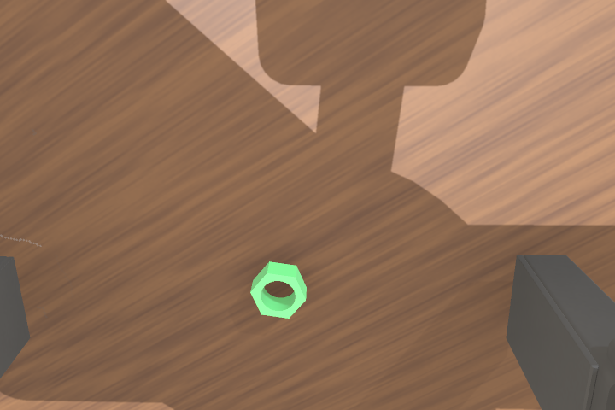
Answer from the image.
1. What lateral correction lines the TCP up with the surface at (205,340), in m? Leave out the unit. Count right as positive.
-0.014
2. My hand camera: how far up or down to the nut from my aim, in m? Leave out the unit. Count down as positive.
0.004
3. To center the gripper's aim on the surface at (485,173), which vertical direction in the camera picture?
up
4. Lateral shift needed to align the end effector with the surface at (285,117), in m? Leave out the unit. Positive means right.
0.004
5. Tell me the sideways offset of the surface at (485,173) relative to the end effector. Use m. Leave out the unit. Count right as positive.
0.042
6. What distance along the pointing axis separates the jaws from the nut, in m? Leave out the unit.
0.005
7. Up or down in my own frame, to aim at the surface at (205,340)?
down
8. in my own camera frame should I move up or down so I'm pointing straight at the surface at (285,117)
up
